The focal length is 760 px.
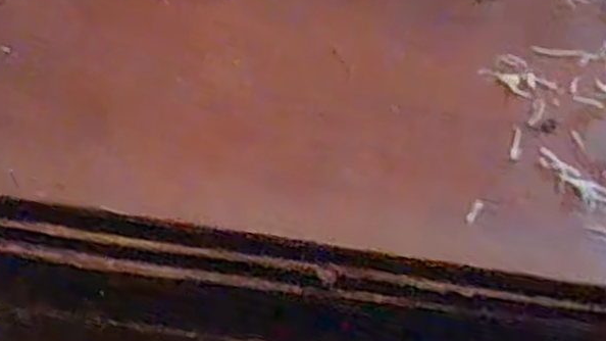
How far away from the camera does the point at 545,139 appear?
0.384 meters

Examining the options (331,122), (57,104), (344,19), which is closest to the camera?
(57,104)

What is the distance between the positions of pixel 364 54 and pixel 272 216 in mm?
115

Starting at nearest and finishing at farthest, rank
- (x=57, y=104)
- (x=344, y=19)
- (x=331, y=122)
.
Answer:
(x=57, y=104) < (x=331, y=122) < (x=344, y=19)

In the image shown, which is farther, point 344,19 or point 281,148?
point 344,19

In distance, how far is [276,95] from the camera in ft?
1.284

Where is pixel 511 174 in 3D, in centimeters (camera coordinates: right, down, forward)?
(9.2, 0.1, 36.6)

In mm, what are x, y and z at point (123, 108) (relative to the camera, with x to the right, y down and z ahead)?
(-88, -31, 365)

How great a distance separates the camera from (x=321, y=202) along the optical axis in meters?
0.360

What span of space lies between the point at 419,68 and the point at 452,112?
0.110ft

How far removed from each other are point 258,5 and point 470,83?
0.395 ft

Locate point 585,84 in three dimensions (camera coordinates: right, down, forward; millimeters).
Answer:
(140, -44, 417)

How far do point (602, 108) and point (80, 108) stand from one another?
25.7 centimetres

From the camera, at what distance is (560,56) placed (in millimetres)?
429

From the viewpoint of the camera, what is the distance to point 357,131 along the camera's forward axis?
15.23 inches

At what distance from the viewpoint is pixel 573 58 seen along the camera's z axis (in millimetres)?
431

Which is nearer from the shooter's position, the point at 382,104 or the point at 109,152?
the point at 109,152

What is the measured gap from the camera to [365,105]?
39.5 cm

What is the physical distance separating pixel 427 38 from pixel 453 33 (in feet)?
0.050

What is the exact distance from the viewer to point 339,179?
0.370 meters

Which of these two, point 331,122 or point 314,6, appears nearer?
point 331,122

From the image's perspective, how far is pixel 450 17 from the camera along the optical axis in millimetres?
444

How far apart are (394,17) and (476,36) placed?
0.146 feet
